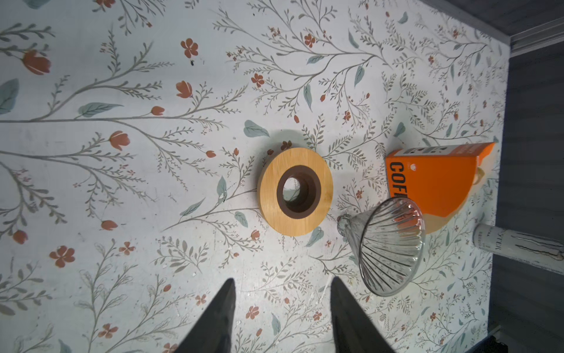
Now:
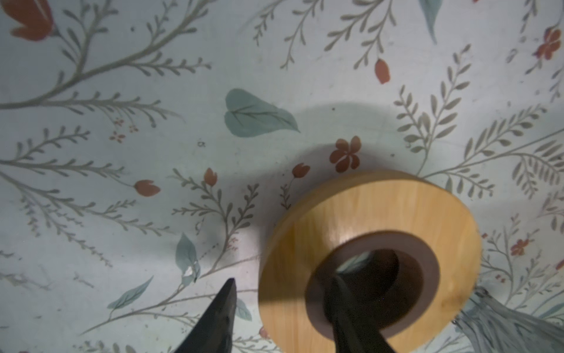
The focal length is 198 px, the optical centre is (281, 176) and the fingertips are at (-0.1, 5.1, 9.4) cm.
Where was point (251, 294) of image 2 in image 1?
[248, 210]
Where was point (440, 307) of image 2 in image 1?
[323, 201]
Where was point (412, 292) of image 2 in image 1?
[313, 195]
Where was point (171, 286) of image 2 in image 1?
[213, 204]
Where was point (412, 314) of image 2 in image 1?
[314, 203]
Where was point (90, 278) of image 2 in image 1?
[176, 196]
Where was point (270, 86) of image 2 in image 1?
[259, 120]
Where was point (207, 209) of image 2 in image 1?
[233, 165]
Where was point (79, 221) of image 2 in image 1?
[179, 166]
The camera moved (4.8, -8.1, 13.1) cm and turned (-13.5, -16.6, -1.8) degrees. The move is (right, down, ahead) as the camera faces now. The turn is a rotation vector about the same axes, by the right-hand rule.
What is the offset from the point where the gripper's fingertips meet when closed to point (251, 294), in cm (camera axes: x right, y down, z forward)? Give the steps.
Same point in image 1: (248, 210)
Lens distortion: small
Corrected for the turn = (248, 210) rotated by (13.5, 16.6, 1.8) degrees = (306, 162)
Disparity in y = 162 - 294 = -132 px
Pixels from centre = 162 - 176 = -14 px
Depth = (focal length × move down - pixels from centre × move ahead) / disparity = (198 × (-8.1) - (-14) × 13.1) / (-132) = (-1603.8 - (-183.4)) / (-132) = -1420.4 / (-132) = 10.8 cm
Right of the camera ≈ -1.7 cm
Down from the camera ≈ 6.0 cm
Offset = (right, down, depth) - fingertips = (-1.7, 6.0, 10.8) - (-0.1, 5.1, 9.4) = (-1.6, 0.9, 1.4) cm
If I closed now, would that point be between the fingertips? maybe
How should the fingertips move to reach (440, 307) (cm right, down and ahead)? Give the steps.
Same point in image 1: (323, 201)
Lens distortion: small
Corrected for the turn = (323, 201) rotated by (13.5, 16.6, 1.8) degrees = (389, 156)
Disparity in y = 156 - 307 = -151 px
Pixels from centre = 156 - 176 = -20 px
Depth = (focal length × move down - pixels from centre × move ahead) / disparity = (198 × (-8.1) - (-20) × 13.1) / (-151) = (-1603.8 - (-262)) / (-151) = -1341.8 / (-151) = 8.9 cm
Right of the camera ≈ 7.1 cm
Down from the camera ≈ 5.5 cm
Offset = (right, down, depth) - fingertips = (7.1, 5.5, 8.9) - (-0.1, 5.1, 9.4) = (7.2, 0.4, -0.5) cm
If I closed now, would that point be between the fingertips? no
